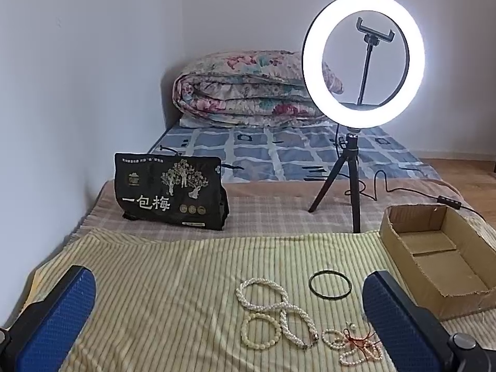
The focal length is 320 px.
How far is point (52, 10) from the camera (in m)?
0.50
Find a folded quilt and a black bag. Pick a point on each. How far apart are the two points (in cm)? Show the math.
Folded quilt: pixel (245, 84), depth: about 134.7 cm
Black bag: pixel (172, 192), depth: about 64.2 cm
Offset across the image: about 47.1 cm
Depth offset = 134.7 - 64.2 = 70.5 cm
Distance = sqrt(offset across the image^2 + depth offset^2) = sqrt(47.1^2 + 70.5^2) = 84.8 cm
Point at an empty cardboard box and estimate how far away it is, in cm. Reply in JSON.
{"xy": [447, 259], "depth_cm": 49.0}
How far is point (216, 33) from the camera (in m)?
1.68
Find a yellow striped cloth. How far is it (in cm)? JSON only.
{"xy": [146, 320], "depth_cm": 42.4}
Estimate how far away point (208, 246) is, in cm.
58.9
